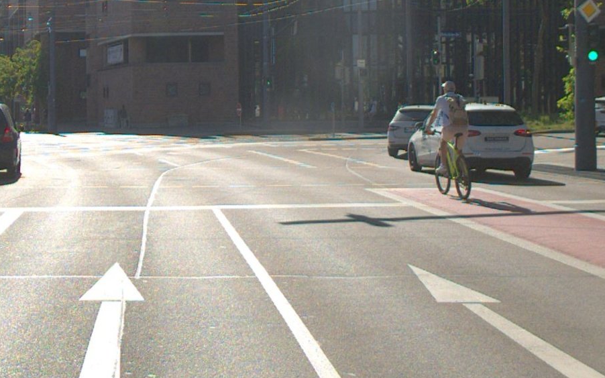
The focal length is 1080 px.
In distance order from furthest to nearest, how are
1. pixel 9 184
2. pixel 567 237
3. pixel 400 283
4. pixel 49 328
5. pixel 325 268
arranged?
1. pixel 9 184
2. pixel 567 237
3. pixel 325 268
4. pixel 400 283
5. pixel 49 328

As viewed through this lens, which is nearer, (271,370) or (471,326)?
(271,370)

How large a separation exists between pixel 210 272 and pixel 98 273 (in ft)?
3.33

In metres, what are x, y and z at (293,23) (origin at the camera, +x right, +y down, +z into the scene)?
(-0.52, -9.42, 64.65)

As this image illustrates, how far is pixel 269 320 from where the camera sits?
7.85 metres

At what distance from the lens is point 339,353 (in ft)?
22.7

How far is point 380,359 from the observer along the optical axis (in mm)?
6737

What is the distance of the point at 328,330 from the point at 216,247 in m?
4.21

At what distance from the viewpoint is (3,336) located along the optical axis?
7.01 meters

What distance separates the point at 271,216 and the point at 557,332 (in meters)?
7.39

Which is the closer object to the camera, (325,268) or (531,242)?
(325,268)

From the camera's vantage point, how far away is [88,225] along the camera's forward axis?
43.8 feet

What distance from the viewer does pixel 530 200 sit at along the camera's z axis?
17447mm

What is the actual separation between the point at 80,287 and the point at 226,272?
149cm

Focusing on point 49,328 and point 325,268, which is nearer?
point 49,328

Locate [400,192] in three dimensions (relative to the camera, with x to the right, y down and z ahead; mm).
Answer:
(1641, 53, 18603)

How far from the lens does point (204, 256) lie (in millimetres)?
10933

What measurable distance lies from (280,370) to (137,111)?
2866 inches

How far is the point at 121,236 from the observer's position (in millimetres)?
12297

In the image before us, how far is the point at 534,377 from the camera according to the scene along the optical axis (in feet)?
21.0

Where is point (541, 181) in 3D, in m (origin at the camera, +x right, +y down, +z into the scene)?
(4.60, -0.15, 21.69)

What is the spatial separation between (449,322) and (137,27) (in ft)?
235

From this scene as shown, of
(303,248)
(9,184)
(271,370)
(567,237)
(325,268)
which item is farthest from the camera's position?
(9,184)
